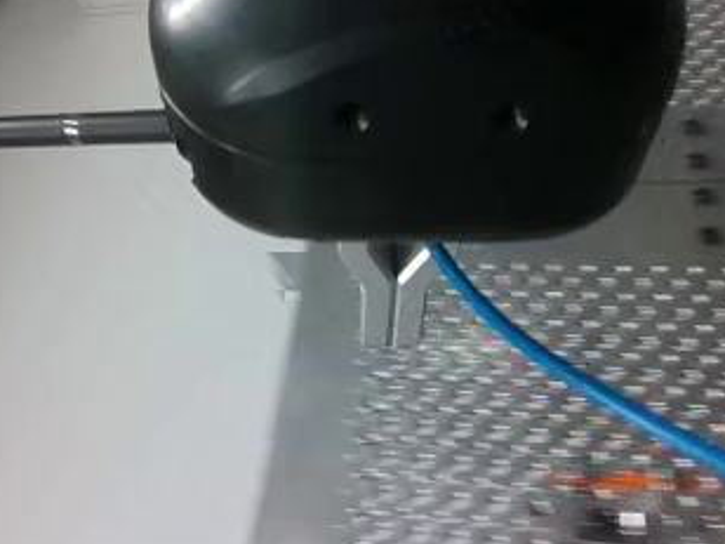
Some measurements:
Q1. Let me know the depth of the spot at pixel (700, 182). Use cm.
A1. Around 46.6cm.

Q2. the spot at pixel (686, 352) or the spot at pixel (107, 347) nearer to camera
A2. The spot at pixel (686, 352).

Q3. How far does the camera sit from the spot at pixel (688, 201) (cm)?
A3. Around 45.8cm.

Q4. Tell me the distance from the camera to the spot at pixel (215, 297). Use cm.
A4. Around 114.2cm.

Q5. Measure how far the spot at pixel (107, 347) and the spot at pixel (639, 394) are from each other. Use cm.
A5. Around 92.6cm.

Q6. Find the depth of the spot at pixel (375, 385). Use cm.
A6. Around 42.4cm.

Q7. What is the distance between the camera and the spot at pixel (639, 394) (cm)?
A7. Around 39.3cm.

